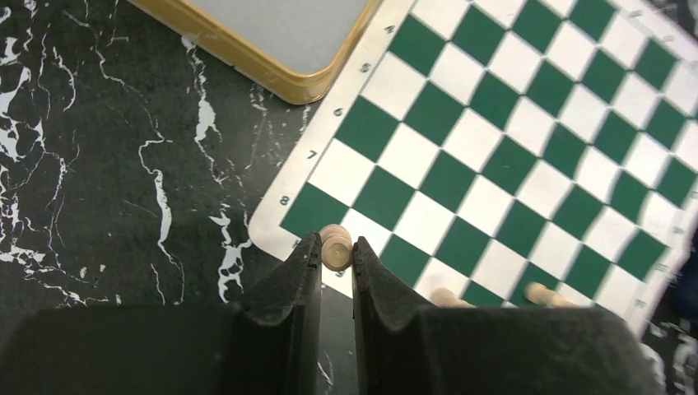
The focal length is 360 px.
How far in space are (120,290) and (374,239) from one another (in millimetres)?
176

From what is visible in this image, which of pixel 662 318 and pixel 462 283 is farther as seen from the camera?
pixel 662 318

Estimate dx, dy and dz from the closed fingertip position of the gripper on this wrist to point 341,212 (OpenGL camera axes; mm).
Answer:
(1, 9, -109)

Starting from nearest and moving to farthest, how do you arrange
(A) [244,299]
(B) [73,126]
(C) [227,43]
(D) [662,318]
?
(A) [244,299] < (C) [227,43] < (B) [73,126] < (D) [662,318]

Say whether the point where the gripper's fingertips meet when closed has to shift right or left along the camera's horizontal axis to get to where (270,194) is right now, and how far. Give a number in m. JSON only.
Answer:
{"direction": "left", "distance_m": 0.048}

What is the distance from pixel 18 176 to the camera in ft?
0.730

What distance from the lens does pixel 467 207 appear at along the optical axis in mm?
275

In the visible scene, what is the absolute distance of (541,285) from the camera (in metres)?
0.280

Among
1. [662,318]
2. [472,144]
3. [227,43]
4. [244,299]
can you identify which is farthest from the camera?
[662,318]

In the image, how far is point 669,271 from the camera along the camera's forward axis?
1.015 ft

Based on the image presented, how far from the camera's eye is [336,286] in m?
0.259

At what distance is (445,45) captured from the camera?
0.879ft

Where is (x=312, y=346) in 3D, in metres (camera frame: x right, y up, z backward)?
(-0.008, -0.038, -0.093)

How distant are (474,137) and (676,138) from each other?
193 mm

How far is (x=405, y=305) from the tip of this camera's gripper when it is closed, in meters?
0.074

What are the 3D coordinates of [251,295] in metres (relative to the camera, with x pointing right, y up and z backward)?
(-0.022, -0.022, -0.085)

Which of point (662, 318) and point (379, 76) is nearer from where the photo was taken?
point (379, 76)

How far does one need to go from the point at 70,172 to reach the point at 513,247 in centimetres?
32.2

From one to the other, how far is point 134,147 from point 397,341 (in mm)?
244

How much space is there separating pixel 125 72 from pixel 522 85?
0.289 meters

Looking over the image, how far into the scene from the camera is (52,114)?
8.85 inches

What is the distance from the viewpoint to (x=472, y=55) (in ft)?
0.893

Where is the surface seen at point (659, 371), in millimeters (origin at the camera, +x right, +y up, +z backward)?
(282, -151, -313)

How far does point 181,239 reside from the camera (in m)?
0.241

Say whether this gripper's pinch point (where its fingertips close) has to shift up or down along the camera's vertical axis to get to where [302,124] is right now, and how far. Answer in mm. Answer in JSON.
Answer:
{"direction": "up", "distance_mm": 72}

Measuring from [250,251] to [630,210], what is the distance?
315mm

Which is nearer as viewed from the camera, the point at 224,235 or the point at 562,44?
the point at 224,235
